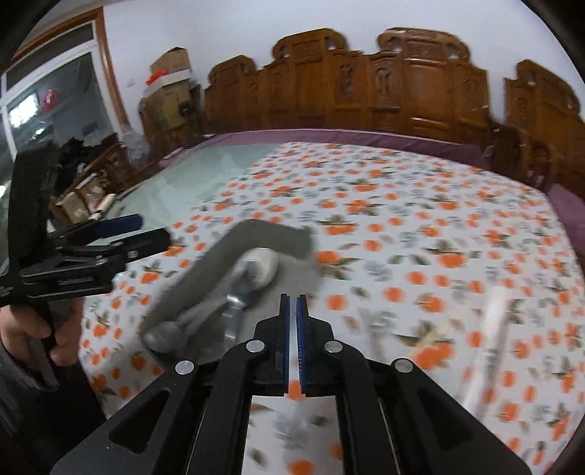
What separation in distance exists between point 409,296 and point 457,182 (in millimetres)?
341

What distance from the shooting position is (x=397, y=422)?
0.159ft

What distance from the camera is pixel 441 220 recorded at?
30.5 cm

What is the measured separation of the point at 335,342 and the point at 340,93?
53.55 inches

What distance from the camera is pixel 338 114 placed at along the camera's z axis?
1121 mm

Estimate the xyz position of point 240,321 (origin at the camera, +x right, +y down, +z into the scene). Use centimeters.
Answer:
(-5.8, 8.5, 24.2)

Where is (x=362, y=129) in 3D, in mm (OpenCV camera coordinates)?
(399, -655, 1086)

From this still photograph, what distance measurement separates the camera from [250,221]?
0.967ft

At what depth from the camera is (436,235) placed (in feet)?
0.932

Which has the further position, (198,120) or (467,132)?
(198,120)

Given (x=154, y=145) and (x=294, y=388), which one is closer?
(x=294, y=388)

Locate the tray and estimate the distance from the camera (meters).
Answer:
(255, 234), 0.304 meters

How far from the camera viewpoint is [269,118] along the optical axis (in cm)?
137.8

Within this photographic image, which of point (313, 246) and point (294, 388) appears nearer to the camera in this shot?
point (294, 388)

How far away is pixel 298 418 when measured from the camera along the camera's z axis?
15.7 centimetres

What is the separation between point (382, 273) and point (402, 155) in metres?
0.415

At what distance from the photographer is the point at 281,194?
1.446 feet

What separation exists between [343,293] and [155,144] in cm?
192.6
